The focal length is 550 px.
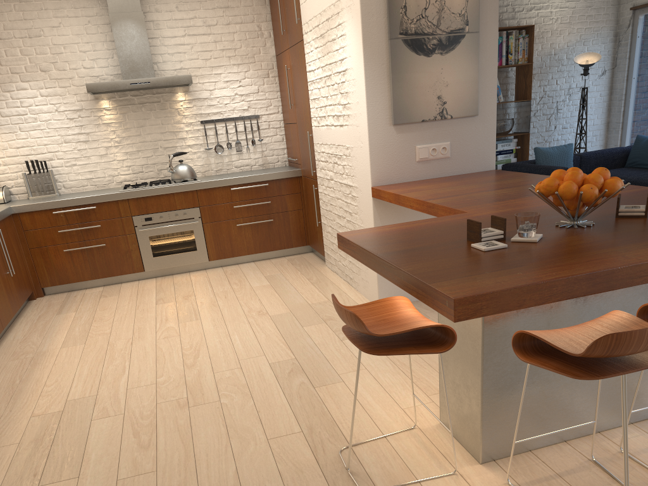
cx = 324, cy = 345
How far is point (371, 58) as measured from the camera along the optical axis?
364 cm

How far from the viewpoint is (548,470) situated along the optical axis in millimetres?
2264

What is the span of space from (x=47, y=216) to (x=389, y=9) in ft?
12.2

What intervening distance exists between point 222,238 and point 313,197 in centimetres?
108

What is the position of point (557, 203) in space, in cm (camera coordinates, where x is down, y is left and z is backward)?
(-58, -94, -223)

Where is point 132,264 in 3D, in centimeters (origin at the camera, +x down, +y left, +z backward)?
(-85, 199, -572)

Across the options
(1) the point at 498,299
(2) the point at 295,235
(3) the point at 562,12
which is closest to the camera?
(1) the point at 498,299

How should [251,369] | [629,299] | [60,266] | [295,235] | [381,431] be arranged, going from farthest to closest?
[295,235] → [60,266] → [251,369] → [381,431] → [629,299]

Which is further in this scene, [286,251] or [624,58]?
[624,58]

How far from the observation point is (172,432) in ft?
9.33

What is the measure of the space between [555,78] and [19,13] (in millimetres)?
6504

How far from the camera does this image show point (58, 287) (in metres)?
5.65

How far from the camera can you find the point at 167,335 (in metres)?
4.19

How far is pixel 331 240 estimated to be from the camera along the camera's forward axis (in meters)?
5.23

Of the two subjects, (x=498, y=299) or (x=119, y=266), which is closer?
(x=498, y=299)

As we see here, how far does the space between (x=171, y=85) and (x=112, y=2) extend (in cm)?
85

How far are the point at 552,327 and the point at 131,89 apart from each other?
5.12 meters

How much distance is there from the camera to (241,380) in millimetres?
3343

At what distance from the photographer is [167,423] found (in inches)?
116

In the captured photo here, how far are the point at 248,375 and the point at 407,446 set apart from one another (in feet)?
4.09

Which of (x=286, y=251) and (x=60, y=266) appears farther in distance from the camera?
(x=286, y=251)

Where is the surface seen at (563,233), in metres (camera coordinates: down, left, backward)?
(-0.43, -0.92, -2.13)

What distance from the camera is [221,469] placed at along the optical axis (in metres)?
2.50
